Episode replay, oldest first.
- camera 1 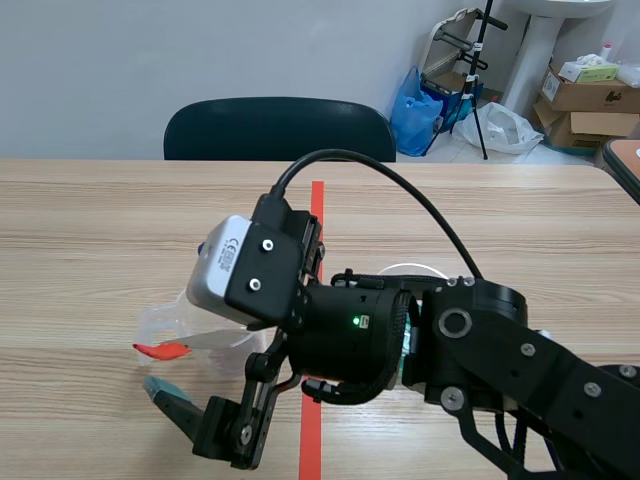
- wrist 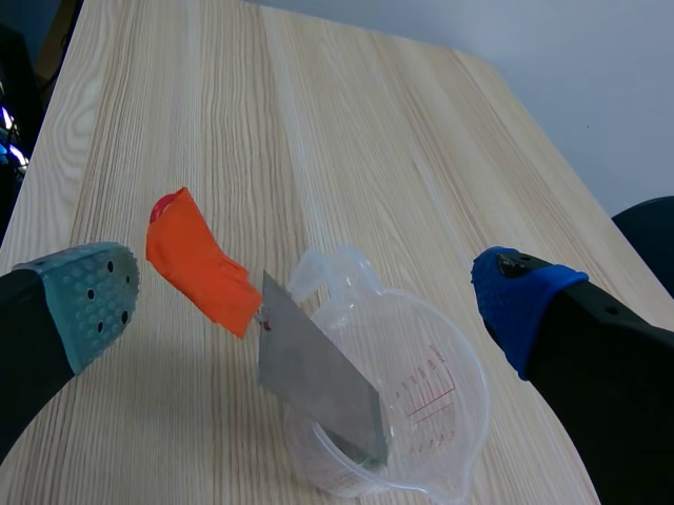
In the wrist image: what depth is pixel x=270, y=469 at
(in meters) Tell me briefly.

About 0.221 m from the camera.

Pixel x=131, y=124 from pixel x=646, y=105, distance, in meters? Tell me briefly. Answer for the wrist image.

roughly 0.733 m

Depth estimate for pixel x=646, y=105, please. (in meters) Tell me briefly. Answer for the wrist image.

Roughly 0.643 m from the viewpoint.

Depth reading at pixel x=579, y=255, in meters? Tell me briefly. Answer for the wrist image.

Pixel x=579, y=255 sits about 0.430 m away.

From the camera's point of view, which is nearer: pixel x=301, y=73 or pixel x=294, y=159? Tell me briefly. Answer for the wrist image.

Pixel x=294, y=159 is nearer the lens.

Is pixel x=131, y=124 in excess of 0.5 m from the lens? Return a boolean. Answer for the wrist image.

false

